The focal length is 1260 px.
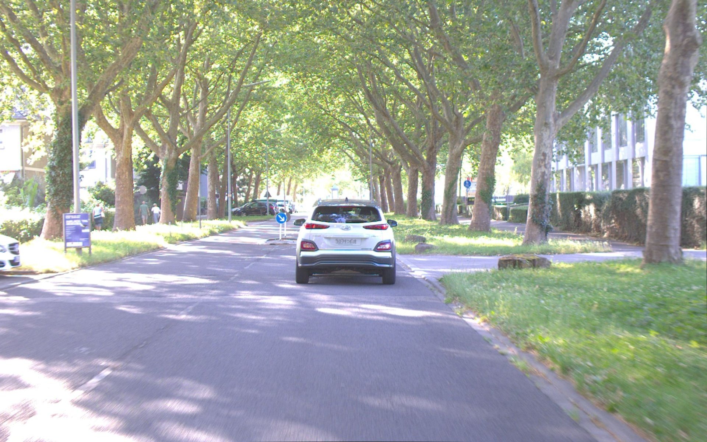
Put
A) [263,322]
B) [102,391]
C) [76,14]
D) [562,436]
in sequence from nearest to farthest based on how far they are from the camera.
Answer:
1. [562,436]
2. [102,391]
3. [263,322]
4. [76,14]

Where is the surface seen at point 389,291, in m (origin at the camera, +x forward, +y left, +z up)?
(21.36, -0.64, -1.26)

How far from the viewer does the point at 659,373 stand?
33.1ft

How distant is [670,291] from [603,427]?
10.5m

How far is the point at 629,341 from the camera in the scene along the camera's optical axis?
40.2 feet

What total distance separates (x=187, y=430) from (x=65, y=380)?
2602 mm

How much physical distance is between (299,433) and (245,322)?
24.6 feet

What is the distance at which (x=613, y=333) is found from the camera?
13.2m

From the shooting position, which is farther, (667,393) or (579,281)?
(579,281)

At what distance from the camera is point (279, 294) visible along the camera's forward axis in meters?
20.3

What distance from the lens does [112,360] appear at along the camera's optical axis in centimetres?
1209

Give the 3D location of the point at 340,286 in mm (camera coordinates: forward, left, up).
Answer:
(22337, 198, -1233)

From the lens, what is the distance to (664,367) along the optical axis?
10.7 meters

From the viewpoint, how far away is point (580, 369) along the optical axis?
10672 mm

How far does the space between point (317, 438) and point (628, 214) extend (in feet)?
136

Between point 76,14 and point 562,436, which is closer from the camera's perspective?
point 562,436

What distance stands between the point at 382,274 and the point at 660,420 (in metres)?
13.9

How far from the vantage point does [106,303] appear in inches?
738

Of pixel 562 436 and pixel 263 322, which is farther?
pixel 263 322

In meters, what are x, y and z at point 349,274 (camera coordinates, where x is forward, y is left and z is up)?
(22.66, 0.03, -1.04)

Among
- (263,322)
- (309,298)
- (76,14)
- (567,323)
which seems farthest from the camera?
(76,14)

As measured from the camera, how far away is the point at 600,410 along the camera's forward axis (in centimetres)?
925

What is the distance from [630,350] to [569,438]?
378cm
